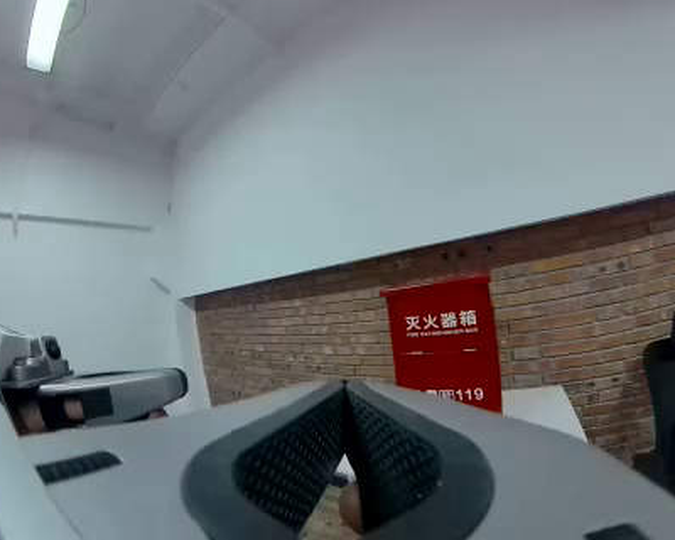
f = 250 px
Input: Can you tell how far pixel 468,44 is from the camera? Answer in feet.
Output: I'd estimate 2.7 feet.
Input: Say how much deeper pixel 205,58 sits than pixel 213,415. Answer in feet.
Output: By about 4.7 feet.
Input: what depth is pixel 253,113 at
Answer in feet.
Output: It's roughly 5.4 feet from the lens.
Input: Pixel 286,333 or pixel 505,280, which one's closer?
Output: Pretty sure it's pixel 505,280.
